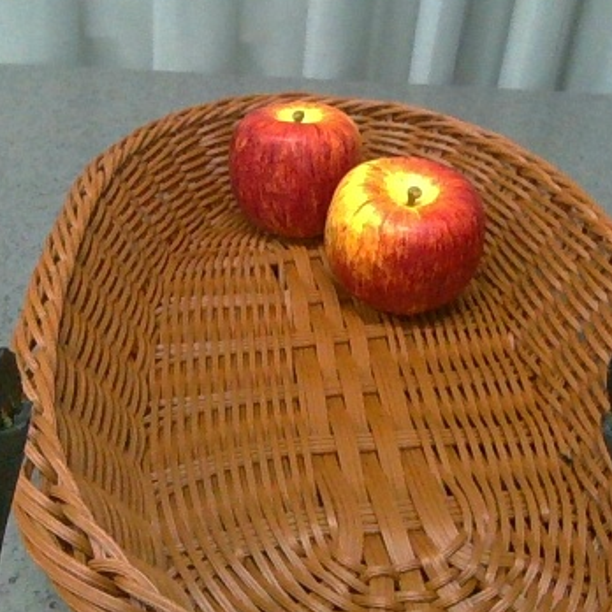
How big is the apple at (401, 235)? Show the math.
Actual size ≈ 6.7 cm
Opposite edges: (326, 235), (484, 235)
Size in the image = 484 - 326 = 158 px
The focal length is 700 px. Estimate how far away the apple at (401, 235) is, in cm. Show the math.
Distance = focal length · actual size / size in the image = 700 · 6.7 / 158 = 29.7 cm
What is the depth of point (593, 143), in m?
0.545
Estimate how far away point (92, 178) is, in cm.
33.1
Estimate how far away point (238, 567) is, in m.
0.219
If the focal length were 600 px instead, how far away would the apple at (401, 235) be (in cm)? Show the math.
Distance = focal length · actual size / size in the image = 600 · 6.7 / 158 = 25.4 cm
